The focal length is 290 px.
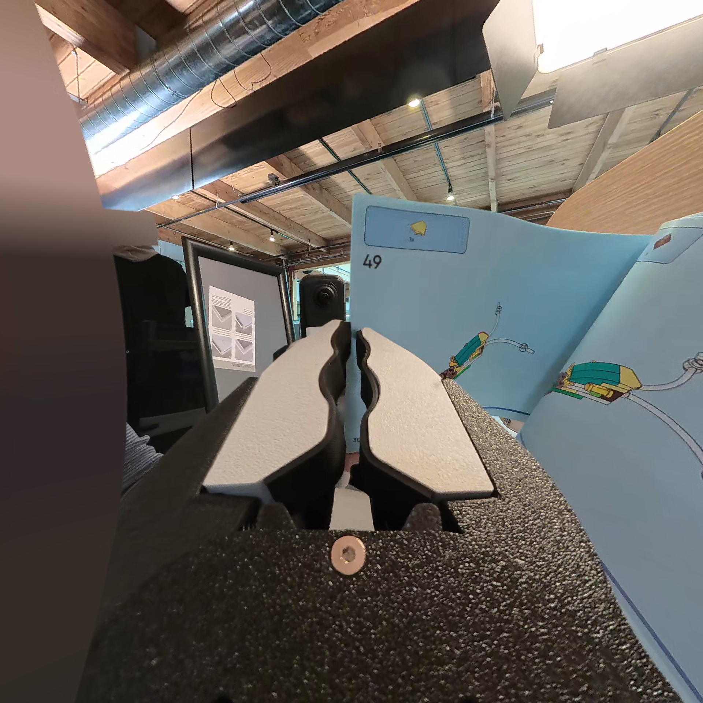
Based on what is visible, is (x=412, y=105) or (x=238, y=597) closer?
(x=238, y=597)

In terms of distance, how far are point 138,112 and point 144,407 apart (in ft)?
7.75

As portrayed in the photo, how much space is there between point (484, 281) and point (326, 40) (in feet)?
8.48

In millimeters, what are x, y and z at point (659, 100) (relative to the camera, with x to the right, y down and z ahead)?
(3220, -2622, 3086)

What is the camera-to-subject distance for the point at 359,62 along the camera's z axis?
5.948 feet

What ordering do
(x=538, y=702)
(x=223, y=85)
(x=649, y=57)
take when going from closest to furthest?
(x=538, y=702) → (x=649, y=57) → (x=223, y=85)

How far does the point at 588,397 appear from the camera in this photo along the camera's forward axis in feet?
0.45

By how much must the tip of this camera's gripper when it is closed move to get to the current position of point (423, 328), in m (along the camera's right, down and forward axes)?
(0.037, -0.002, 0.010)

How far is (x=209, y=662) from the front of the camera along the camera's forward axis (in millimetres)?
39

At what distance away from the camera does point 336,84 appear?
1.88 meters

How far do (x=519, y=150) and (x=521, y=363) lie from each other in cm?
506.8

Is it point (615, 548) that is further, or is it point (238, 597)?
point (615, 548)

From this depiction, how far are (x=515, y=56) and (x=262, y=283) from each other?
21.14 inches

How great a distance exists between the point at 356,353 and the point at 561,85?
607 mm

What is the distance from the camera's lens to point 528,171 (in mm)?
4385

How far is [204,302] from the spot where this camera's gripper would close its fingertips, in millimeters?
441

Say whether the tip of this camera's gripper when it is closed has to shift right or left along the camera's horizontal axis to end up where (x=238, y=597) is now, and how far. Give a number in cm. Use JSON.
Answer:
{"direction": "left", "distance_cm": 1.7}

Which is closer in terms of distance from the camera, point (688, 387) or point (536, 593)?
point (536, 593)

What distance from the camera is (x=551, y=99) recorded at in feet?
8.39

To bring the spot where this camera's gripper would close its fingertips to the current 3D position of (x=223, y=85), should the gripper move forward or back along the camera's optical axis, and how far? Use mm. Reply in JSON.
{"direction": "forward", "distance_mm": 2025}

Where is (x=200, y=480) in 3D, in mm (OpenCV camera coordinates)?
(-33, 28, 64)

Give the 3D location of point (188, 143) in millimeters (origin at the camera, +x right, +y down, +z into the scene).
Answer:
(-1471, -1881, 2665)

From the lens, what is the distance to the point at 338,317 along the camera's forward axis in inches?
11.46

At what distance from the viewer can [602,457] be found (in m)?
0.12

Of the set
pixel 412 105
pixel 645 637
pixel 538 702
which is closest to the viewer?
pixel 538 702

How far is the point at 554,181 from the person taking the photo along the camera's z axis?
15.254ft

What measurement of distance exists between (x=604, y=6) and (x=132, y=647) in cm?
66.2
